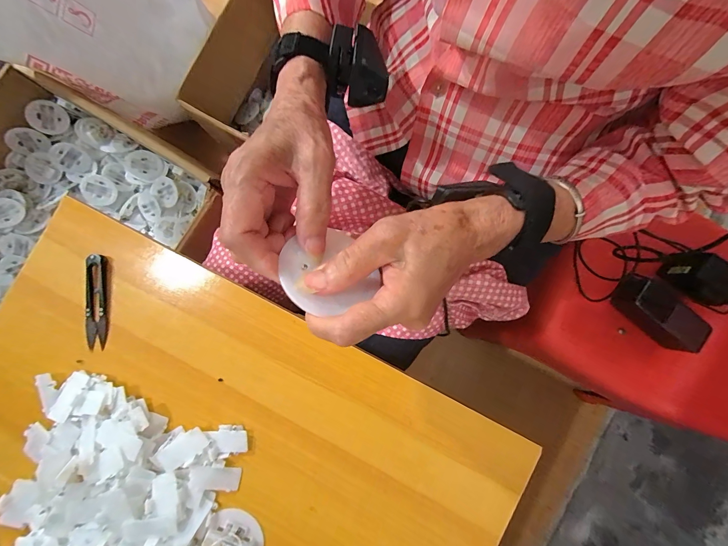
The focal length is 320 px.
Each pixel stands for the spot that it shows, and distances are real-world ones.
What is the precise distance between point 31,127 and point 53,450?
68.2 cm

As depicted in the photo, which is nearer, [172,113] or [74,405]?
[74,405]

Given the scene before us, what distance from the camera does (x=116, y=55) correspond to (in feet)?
2.027

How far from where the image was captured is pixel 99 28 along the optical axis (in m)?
0.591

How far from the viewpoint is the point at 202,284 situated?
1.186 ft

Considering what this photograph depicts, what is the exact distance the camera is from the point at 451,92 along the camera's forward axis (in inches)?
10.92

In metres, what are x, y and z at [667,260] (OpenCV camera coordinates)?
(0.493, -0.020, 0.514)

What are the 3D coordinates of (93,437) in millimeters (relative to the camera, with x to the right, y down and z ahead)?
(-272, 165, 318)

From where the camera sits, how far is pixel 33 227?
2.159ft

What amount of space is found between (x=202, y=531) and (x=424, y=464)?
0.787 ft

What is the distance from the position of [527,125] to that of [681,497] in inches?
31.11

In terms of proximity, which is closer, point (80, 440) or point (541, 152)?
point (541, 152)

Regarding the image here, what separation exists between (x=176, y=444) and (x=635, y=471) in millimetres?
908

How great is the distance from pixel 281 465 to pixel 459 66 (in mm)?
406

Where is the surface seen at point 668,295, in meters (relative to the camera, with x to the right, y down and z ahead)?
(0.481, 0.035, 0.501)

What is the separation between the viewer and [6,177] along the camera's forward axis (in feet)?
2.138

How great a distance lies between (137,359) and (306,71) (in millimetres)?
335

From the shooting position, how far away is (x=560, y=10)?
0.497 ft

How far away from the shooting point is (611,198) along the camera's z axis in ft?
0.750

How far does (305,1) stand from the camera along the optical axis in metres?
0.238

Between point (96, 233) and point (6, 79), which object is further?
point (6, 79)

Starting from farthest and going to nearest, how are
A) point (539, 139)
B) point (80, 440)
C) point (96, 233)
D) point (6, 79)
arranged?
point (6, 79) → point (96, 233) → point (80, 440) → point (539, 139)

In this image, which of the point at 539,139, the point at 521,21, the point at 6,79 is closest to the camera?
the point at 521,21
